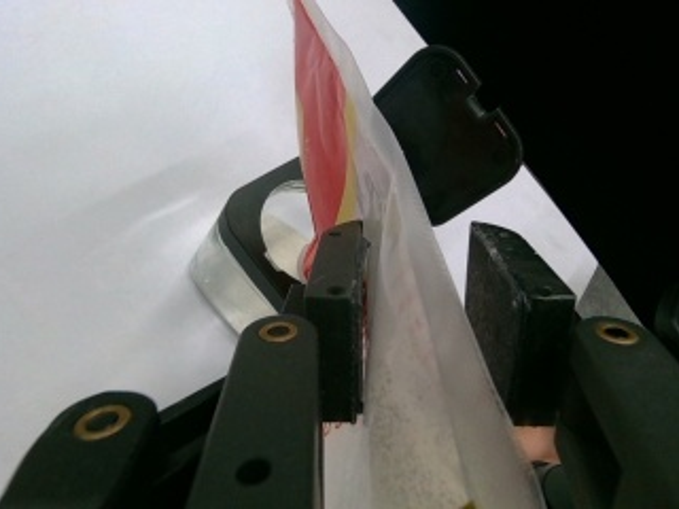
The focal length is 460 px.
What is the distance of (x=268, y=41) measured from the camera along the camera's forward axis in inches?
14.28

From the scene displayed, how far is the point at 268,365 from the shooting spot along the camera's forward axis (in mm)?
68

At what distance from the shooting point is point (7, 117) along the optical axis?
0.260m

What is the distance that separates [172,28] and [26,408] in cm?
25.3

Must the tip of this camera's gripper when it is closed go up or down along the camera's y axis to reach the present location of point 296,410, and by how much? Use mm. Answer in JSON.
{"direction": "down", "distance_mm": 18}

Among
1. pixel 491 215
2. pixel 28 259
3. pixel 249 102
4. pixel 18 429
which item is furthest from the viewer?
pixel 491 215

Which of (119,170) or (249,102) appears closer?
(119,170)

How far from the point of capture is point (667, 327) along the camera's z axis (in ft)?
1.129

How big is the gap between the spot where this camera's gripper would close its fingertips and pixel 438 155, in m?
0.124

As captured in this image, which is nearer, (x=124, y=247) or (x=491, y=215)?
(x=124, y=247)

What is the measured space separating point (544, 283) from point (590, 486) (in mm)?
33

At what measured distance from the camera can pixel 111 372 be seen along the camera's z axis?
242 millimetres

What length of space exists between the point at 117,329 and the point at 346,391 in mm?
204

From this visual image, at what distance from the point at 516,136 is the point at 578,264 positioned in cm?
30.7

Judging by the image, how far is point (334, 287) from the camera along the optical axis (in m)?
0.085

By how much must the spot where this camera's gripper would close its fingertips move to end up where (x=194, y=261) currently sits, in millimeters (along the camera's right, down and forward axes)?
(-101, 2, 160)

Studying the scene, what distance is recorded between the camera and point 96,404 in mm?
64

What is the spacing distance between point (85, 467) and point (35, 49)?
12.00 inches

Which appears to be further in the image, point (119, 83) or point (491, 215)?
point (491, 215)

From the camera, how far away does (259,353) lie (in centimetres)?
7.1

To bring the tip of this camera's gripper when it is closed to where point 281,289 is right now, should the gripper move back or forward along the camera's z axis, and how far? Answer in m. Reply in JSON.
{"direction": "forward", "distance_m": 0.100}

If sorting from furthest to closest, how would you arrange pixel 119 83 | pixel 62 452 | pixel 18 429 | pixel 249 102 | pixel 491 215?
pixel 491 215 > pixel 249 102 > pixel 119 83 > pixel 18 429 > pixel 62 452

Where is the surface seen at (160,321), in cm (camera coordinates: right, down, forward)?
(-9.8, 3.7, 26.0)

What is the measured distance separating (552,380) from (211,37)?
0.342 meters

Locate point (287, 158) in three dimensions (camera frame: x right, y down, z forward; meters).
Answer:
(-0.037, -0.070, 0.336)

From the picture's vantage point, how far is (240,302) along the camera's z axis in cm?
24.7

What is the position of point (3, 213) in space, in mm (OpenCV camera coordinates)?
(-170, -21, 244)
